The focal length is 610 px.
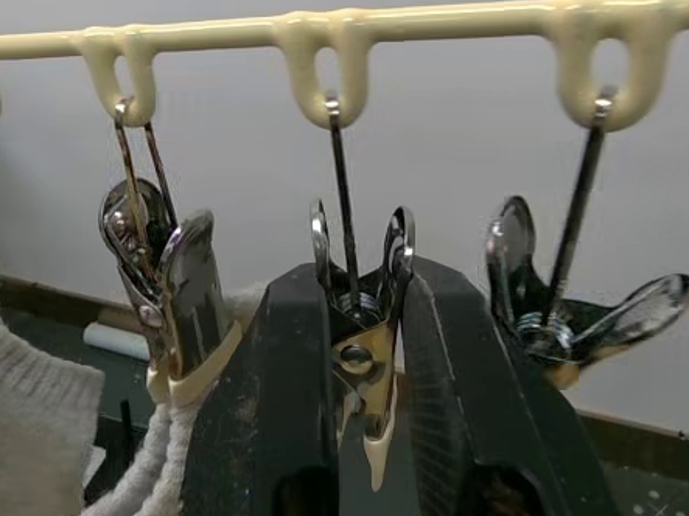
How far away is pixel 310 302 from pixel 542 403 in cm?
3.1

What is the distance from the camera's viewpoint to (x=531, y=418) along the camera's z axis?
6.8cm

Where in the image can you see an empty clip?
[355,286]

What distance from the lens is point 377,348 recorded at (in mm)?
109

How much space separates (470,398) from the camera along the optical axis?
0.227 ft

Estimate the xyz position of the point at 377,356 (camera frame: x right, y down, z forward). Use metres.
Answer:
(0.006, 0.018, 0.112)

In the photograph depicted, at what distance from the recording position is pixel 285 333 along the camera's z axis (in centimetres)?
7.8

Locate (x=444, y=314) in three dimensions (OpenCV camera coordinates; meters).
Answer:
(0.013, 0.007, 0.081)

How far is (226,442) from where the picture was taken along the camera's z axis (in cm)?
6.6

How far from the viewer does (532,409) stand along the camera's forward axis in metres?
0.07

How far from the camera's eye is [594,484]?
0.07 meters

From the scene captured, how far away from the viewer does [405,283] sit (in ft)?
0.32
